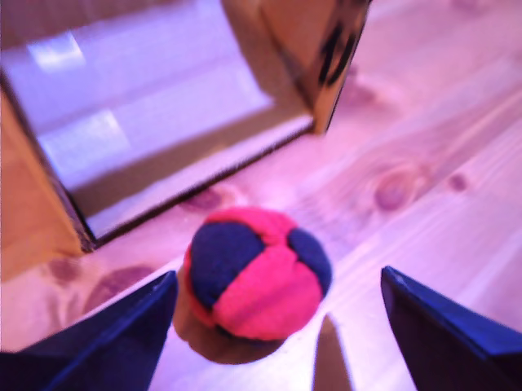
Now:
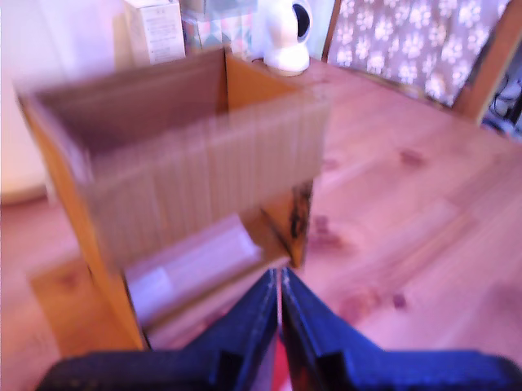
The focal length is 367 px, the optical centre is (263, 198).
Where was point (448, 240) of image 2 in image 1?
[517, 108]
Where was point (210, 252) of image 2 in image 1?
[189, 96]
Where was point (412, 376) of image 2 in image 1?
on the gripper
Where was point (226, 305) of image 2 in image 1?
[214, 179]
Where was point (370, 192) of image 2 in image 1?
[415, 38]
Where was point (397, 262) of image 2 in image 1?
[454, 132]
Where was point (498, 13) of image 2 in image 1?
out of view
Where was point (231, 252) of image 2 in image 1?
[222, 98]
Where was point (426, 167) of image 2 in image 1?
[486, 13]
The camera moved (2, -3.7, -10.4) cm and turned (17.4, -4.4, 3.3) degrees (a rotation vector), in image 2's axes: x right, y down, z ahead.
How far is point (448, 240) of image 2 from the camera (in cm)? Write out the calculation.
Match in image 1: (517, 108)
Lens distortion: small
With the camera's turn undone = (517, 108) rotated by (-17.4, 4.4, -3.3) degrees = (549, 204)
Shift in x = 549 - 448 = 101 px
Pixels from centre = 549 - 263 = 286 px
Depth = (focal length * move right - pixels from centre * move ahead) / shift = (367 * 2 - 286 * (-10.4)) / 101 = (734 - (-2974.4)) / 101 = 3708.4 / 101 = 36.7 cm
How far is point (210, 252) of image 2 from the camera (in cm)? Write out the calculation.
Match in image 1: (189, 96)
Lens distortion: small
With the camera's turn undone = (189, 96) rotated by (-17.4, 4.4, -3.3) degrees = (218, 214)
Shift in y = 214 - 252 = -38 px
Pixels from centre = 214 - 198 = 16 px
Depth = (focal length * move down - pixels from centre * move ahead) / shift = (367 * (-3.7) - 16 * (-10.4)) / (-38) = (-1357.9 - (-166.4)) / (-38) = -1191.5 / (-38) = 31.4 cm
